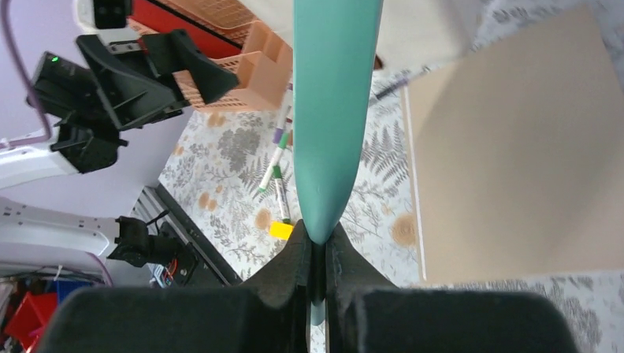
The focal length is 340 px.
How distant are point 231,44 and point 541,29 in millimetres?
562

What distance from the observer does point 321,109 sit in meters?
0.09

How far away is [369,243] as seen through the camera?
49.1 cm

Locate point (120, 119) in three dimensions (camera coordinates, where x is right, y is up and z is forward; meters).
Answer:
(-0.205, 0.061, 0.370)

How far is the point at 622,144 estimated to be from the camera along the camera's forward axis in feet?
1.12

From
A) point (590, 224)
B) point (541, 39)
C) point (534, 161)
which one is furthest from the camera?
point (541, 39)

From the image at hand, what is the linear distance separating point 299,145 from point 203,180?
77.0 centimetres

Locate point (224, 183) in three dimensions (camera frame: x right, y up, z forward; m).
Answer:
(-0.193, -0.017, 0.762)

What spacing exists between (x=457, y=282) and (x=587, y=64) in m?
0.29

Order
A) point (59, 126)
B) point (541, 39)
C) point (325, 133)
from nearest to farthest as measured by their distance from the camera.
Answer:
point (325, 133) < point (541, 39) < point (59, 126)

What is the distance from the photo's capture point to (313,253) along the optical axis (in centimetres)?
10.7

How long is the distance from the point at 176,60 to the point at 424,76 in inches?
13.98

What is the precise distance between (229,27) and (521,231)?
2.489 ft

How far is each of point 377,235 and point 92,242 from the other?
0.53 meters

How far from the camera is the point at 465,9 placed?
455 millimetres

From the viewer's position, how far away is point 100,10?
1.278 feet

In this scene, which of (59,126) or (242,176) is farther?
(242,176)

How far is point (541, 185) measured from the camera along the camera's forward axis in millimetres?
375

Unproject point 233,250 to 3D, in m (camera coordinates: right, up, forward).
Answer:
(-0.154, -0.147, 0.673)

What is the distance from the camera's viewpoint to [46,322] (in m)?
0.87

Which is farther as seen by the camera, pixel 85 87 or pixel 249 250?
pixel 249 250

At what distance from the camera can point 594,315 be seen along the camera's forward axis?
31.3 centimetres

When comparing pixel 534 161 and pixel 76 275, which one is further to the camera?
pixel 76 275
